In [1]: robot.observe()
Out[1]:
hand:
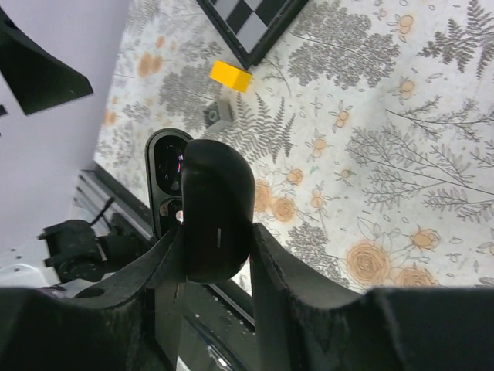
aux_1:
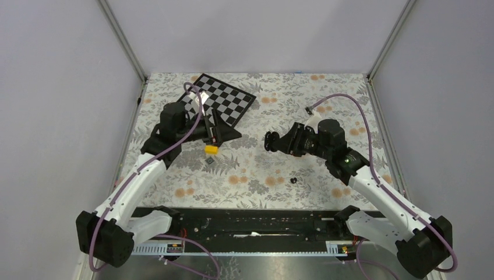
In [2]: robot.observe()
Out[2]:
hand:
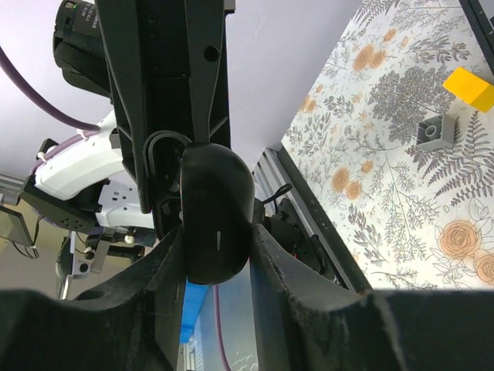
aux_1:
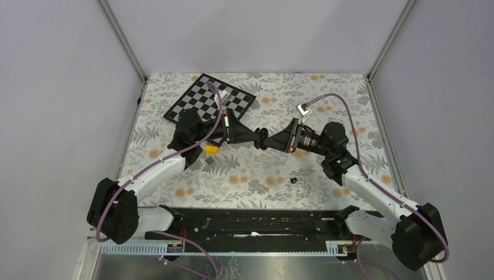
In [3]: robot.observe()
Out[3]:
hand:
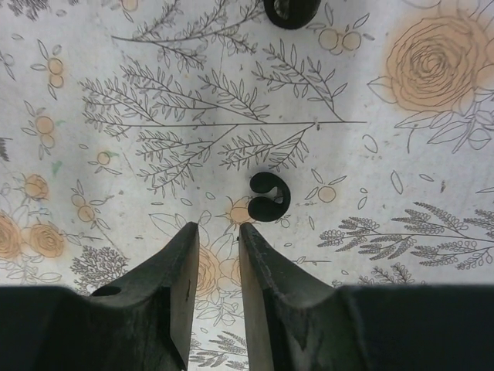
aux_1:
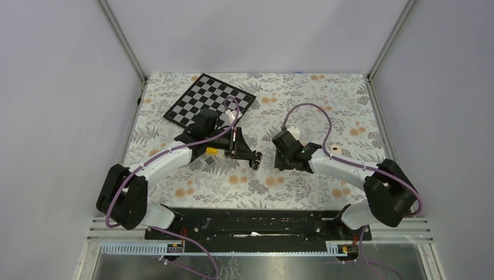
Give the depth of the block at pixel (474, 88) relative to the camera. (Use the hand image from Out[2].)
About 35.8 cm.
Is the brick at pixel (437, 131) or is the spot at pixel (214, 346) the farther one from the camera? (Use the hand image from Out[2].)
My answer is the spot at pixel (214, 346).
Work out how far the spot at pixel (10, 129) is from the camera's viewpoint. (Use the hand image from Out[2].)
Estimated at 70.3 cm.
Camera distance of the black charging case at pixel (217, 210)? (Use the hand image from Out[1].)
About 12.2 cm from the camera.
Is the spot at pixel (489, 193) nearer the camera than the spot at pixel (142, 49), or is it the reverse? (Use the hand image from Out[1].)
The nearer one is the spot at pixel (489, 193).
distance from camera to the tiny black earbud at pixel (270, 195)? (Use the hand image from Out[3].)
Roughly 18.8 cm.
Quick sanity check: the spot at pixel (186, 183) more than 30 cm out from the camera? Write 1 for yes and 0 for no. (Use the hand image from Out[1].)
0
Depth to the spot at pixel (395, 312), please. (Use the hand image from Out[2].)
It's roughly 3.6 cm from the lens.
